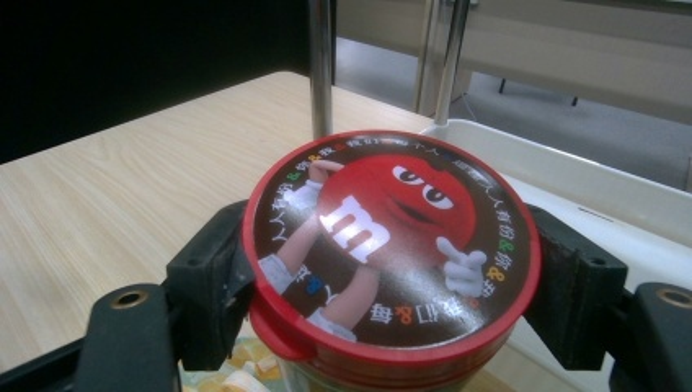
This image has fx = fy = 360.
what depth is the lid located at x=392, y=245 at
3.0 inches

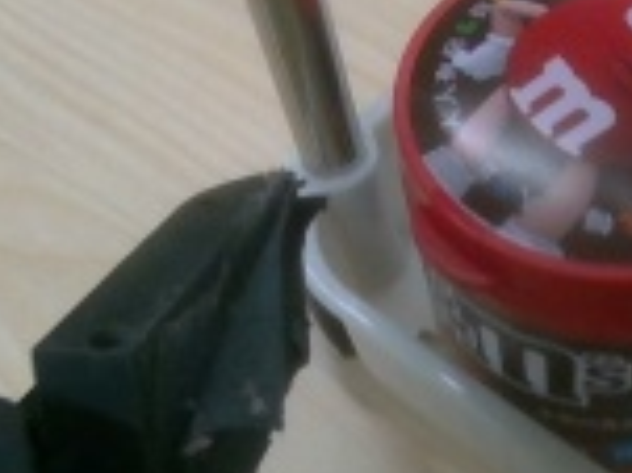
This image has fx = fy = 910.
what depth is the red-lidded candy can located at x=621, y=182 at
4.6 inches

